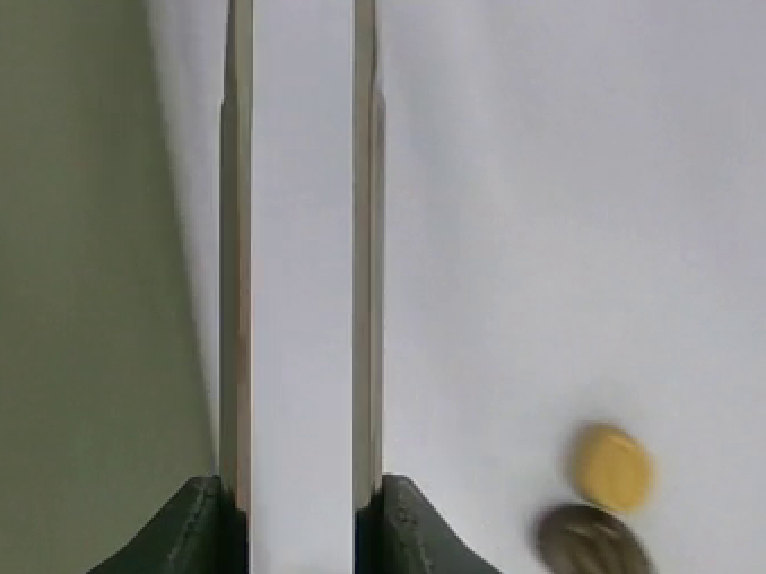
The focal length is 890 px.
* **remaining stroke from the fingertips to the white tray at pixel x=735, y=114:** 0.139 m
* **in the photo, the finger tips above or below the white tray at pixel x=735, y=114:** Below
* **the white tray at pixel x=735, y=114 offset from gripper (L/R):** Right: 0.123 m
